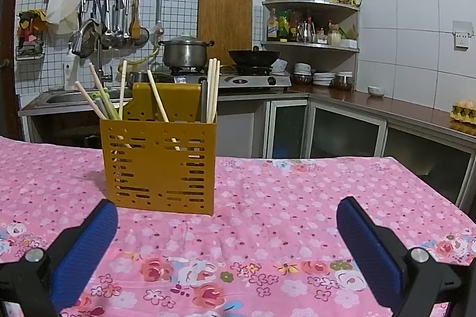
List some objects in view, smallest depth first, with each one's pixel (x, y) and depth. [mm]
- silver gas stove: [230, 78]; 1354 mm
- metal cooking pot: [185, 52]; 1356 mm
- black wok: [256, 57]; 1528 mm
- white bowl: [376, 91]; 1593 mm

